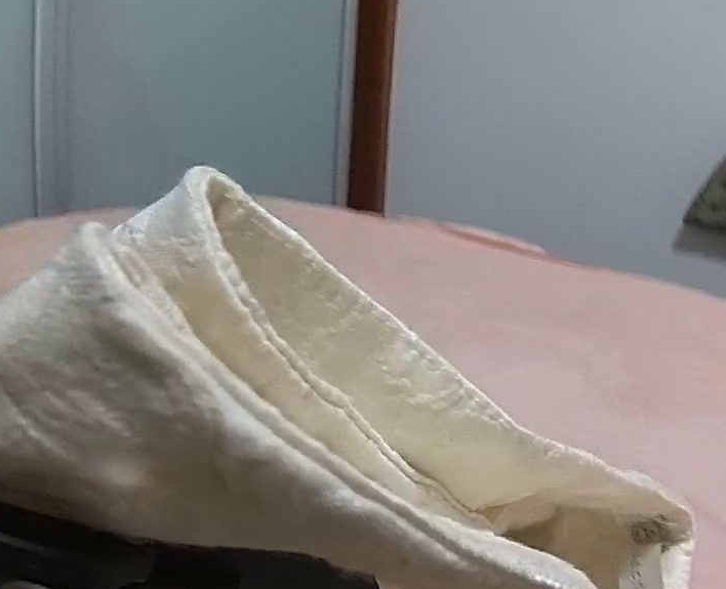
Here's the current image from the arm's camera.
1. closer one? pixel <543, 282> / pixel <651, 121>
Format: JSON
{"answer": "pixel <543, 282>"}
2. Measure how far pixel <138, 114> and pixel <543, 282> are from each other. Measure in meters. Format: JSON
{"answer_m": 0.88}
3. Determine whether pixel <8, 67> or pixel <639, 97> is closer to the camera. Format: JSON
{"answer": "pixel <8, 67>"}
